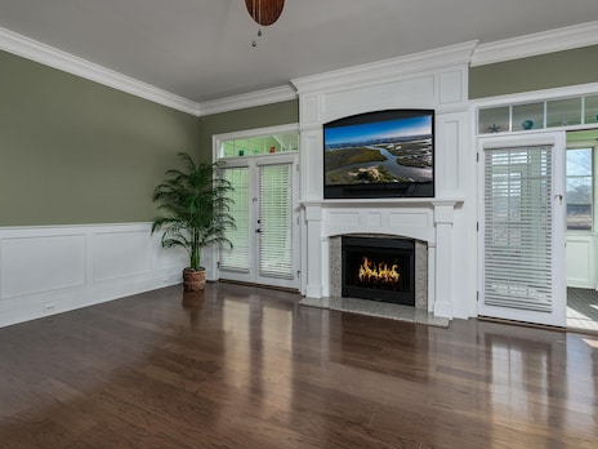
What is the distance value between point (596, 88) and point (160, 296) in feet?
18.2

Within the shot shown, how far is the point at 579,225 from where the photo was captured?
5.96m

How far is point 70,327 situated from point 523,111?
17.6 ft

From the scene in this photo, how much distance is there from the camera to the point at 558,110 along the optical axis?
12.5 feet

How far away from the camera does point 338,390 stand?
2.43 meters

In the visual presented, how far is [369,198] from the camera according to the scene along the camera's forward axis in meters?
4.57

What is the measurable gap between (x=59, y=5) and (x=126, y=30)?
597 mm

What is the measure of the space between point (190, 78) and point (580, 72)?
449 centimetres

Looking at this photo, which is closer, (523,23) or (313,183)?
(523,23)

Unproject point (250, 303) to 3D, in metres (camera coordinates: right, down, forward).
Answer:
(-0.65, 1.04, 4.53)

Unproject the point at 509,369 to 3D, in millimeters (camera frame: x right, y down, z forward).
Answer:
(1625, 1127, 2819)

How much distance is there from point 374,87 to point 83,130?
3735 millimetres

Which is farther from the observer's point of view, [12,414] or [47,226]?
[47,226]

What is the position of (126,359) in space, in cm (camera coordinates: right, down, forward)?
(-143, 111, 280)

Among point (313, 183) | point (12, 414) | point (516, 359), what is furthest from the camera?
point (313, 183)

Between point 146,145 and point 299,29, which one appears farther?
point 146,145

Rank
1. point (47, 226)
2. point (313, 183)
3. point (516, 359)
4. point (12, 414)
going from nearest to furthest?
point (12, 414), point (516, 359), point (47, 226), point (313, 183)

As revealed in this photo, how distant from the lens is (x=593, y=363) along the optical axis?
2.97 meters

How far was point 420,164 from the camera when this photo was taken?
4.28m

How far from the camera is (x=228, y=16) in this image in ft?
10.6

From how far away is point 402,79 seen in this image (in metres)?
4.33

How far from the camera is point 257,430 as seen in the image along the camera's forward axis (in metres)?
1.96

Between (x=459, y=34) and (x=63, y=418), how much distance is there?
4708 millimetres
